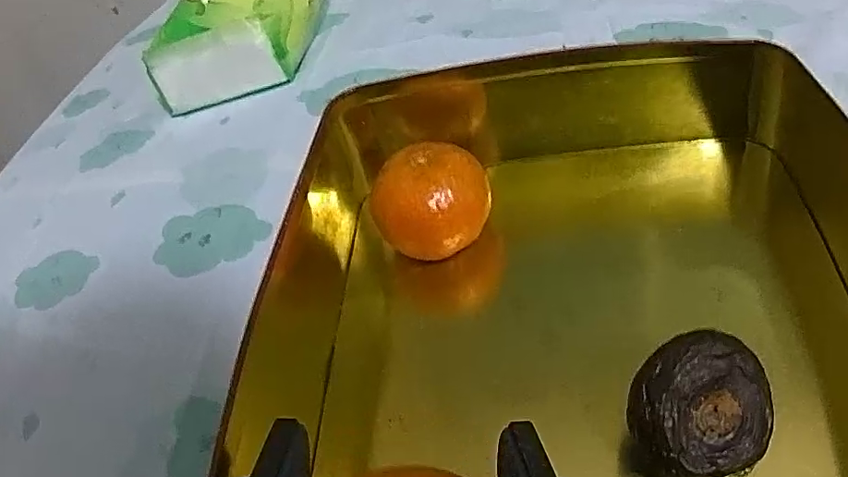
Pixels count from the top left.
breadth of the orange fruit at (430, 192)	4.1cm
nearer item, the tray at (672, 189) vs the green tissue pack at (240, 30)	The tray
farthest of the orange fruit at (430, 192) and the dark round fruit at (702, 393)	The orange fruit
